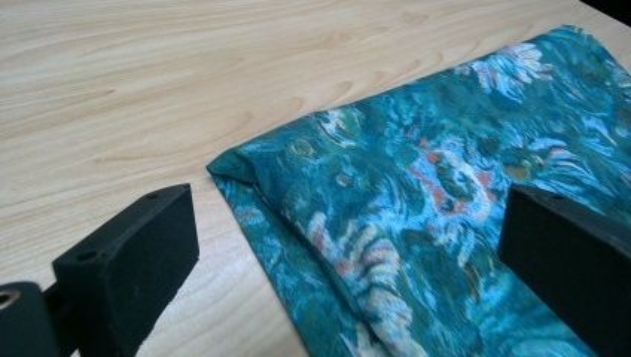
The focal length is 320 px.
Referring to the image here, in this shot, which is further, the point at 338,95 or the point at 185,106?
the point at 338,95

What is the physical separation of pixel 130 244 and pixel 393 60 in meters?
0.290

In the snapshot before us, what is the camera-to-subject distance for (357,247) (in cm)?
16.3

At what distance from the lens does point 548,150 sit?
0.770ft

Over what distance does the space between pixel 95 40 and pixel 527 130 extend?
343mm

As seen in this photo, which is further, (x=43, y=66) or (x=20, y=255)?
(x=43, y=66)

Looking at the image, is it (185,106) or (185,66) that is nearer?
(185,106)

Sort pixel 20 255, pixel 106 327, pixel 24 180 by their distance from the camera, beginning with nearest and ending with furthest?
pixel 106 327
pixel 20 255
pixel 24 180

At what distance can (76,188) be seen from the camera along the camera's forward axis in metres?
0.175

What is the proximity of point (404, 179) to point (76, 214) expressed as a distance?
186mm

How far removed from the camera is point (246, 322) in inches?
5.86

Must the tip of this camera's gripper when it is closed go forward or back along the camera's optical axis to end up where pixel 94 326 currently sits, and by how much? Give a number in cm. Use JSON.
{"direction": "back", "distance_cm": 5.5}

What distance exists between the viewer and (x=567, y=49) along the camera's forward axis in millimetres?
303

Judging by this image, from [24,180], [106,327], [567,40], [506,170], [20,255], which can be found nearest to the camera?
[106,327]

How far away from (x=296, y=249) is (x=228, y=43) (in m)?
0.196

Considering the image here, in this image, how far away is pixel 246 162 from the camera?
7.22 inches

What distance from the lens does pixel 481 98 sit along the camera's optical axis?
0.257 metres

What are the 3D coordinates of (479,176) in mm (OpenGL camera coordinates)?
(112, 2, -219)

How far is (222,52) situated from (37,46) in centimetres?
13.1

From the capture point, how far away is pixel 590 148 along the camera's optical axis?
0.833 feet

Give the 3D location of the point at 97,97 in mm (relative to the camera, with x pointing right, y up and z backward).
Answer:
(-147, 55, -216)

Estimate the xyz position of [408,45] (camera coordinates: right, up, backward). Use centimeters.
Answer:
(9.3, 13.4, -32.2)

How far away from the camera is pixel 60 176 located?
178 millimetres

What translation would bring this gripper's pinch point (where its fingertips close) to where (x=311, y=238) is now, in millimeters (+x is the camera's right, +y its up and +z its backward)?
(-12, -22, -47)

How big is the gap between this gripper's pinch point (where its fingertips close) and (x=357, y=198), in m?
0.071

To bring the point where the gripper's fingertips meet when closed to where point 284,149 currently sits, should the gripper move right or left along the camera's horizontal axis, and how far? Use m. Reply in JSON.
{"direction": "left", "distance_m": 0.027}

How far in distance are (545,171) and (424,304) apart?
141 mm
